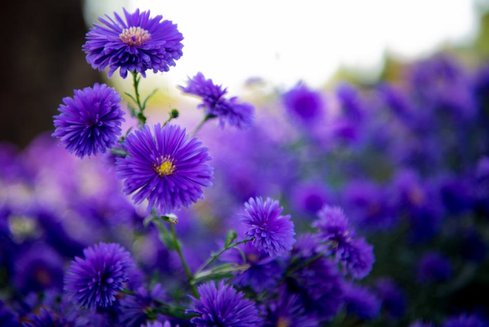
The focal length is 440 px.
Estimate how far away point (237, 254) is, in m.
0.175
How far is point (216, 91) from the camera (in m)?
0.167
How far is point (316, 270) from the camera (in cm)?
17.6
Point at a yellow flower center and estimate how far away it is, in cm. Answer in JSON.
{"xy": [134, 36], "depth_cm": 14.9}
